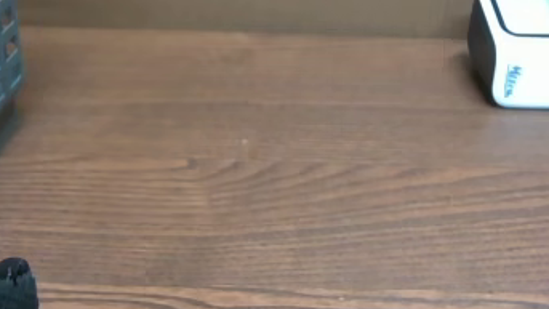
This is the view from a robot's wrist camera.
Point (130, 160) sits 405 millimeters from the camera.
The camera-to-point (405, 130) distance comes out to 436 millimeters.
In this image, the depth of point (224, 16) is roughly 600 millimeters.
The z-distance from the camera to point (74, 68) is 526 millimeters.
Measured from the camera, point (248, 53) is 557 millimeters away.
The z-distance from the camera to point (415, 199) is 367 millimeters.
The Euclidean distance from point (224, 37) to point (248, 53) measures 49 millimeters.
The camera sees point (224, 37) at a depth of 587 millimeters.
